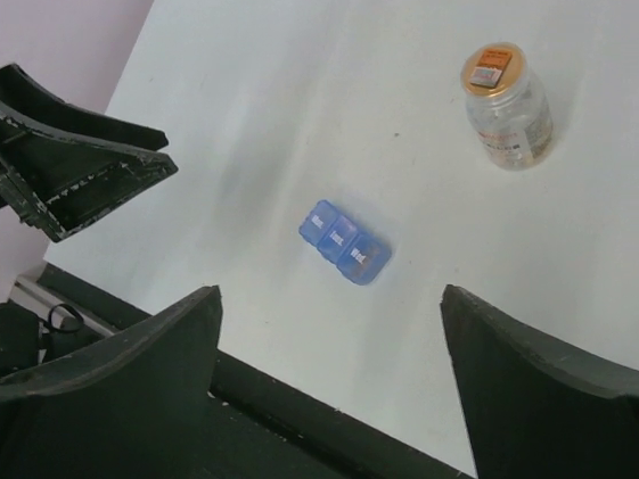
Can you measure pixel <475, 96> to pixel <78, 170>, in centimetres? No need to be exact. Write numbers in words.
twenty-five centimetres
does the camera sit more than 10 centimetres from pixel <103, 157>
yep
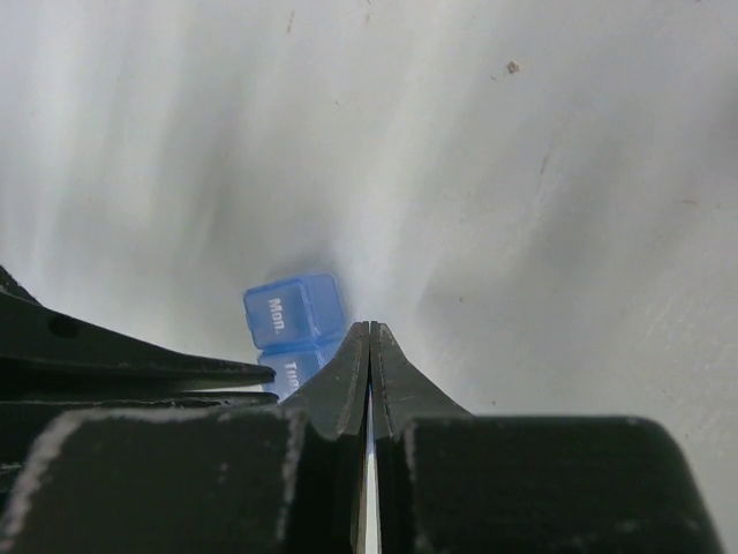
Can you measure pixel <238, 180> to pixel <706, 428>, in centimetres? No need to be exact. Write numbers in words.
twenty-two centimetres
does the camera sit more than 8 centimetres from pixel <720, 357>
yep
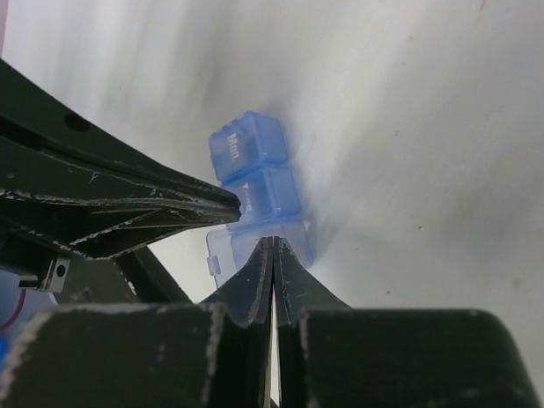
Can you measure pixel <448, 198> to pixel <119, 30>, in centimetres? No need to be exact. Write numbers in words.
thirty-one centimetres
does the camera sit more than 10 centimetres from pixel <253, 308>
nope
